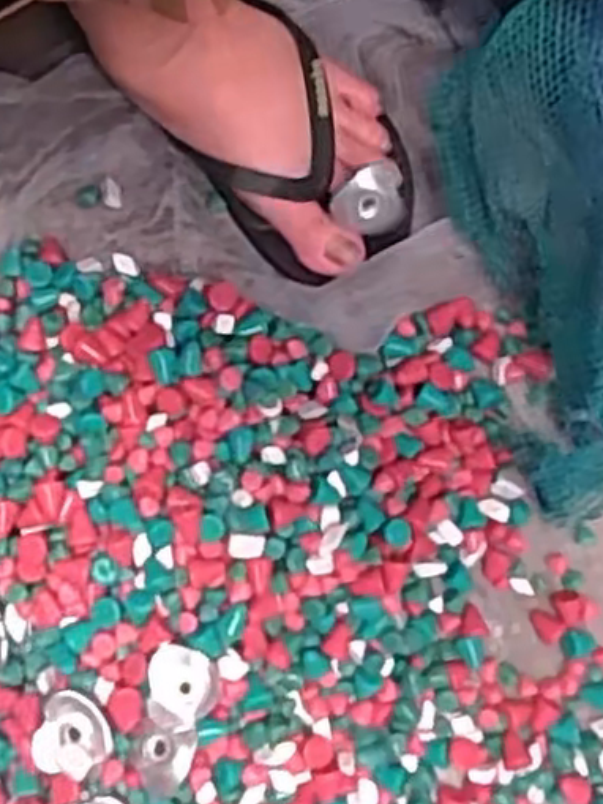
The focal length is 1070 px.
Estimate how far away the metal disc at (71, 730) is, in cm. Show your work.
Endpoints: (71, 690), (71, 779)
Physical size ≈ 4.0 cm
Size in the image = 779 − 690 = 89 px
Depth = focal length × physical size / size in the image = 1070 × 4.0 / 89 = 48.1 cm
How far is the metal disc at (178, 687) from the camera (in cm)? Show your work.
Endpoints: (182, 645), (182, 732)
Physical size ≈ 4.0 cm
Size in the image = 732 − 645 = 87 px
Depth = focal length × physical size / size in the image = 1070 × 4.0 / 87 = 49.2 cm
